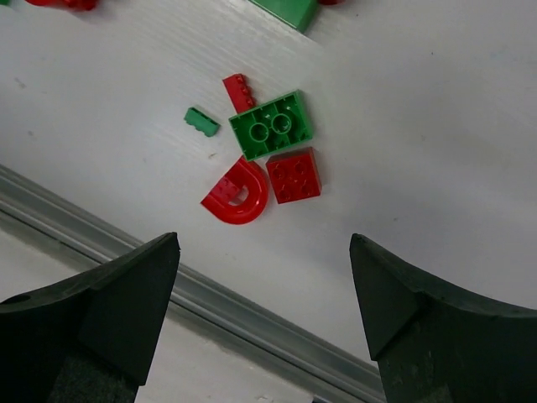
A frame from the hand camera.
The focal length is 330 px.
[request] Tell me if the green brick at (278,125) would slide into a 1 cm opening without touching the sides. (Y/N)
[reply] N.
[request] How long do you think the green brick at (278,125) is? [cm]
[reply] Around 4.9 cm.
